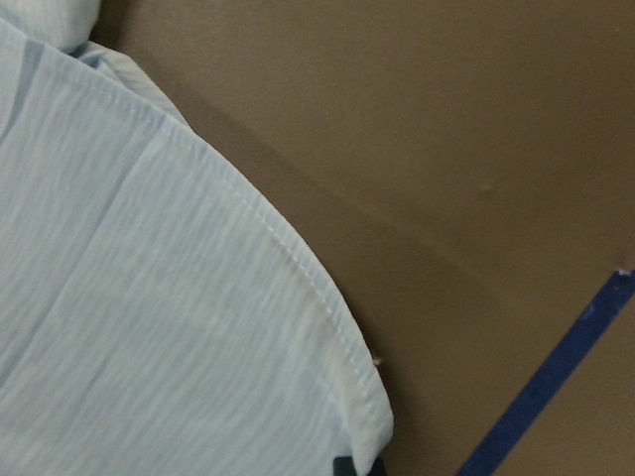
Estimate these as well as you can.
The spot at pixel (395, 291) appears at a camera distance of 6.8 inches.
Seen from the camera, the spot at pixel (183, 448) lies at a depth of 7.0 inches.
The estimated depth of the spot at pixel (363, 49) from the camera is 7.1 inches.
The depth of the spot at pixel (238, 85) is 7.3 inches.
